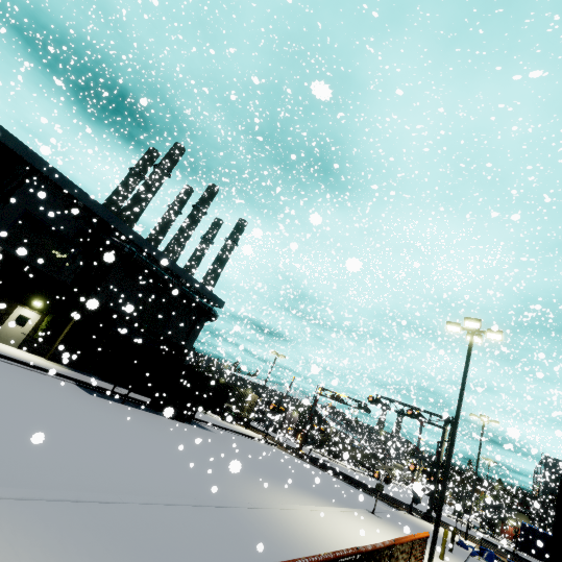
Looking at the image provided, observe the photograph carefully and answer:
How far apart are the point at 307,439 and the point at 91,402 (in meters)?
65.5

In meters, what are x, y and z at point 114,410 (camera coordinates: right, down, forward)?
(-8.62, 6.72, 18.15)

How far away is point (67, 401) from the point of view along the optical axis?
602 inches

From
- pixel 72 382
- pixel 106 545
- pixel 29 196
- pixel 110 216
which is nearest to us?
pixel 106 545

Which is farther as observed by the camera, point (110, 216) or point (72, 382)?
point (110, 216)

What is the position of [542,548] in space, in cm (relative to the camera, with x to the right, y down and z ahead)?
(1946, 1986, 2433)

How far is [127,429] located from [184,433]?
6.14 meters

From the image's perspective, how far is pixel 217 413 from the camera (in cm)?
2764

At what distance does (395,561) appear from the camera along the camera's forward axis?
9006 millimetres

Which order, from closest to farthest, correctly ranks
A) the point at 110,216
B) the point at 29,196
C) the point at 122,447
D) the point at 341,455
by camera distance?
the point at 122,447 < the point at 29,196 < the point at 110,216 < the point at 341,455

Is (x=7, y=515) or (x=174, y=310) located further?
(x=174, y=310)

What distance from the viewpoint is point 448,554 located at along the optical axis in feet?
57.6

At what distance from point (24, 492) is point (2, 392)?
8613 millimetres

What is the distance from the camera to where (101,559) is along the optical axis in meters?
4.96

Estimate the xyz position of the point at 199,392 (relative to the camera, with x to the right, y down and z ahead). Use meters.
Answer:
(-6.07, 8.42, 25.95)

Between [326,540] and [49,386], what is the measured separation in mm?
14434

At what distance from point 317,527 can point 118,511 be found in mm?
7735

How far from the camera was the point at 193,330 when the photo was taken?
33.3m

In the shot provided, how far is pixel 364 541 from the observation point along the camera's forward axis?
1241 centimetres

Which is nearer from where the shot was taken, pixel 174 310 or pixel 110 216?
pixel 110 216

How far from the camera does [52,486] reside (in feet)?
23.4

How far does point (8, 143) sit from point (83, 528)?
2266cm

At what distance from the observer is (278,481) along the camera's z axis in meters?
18.7
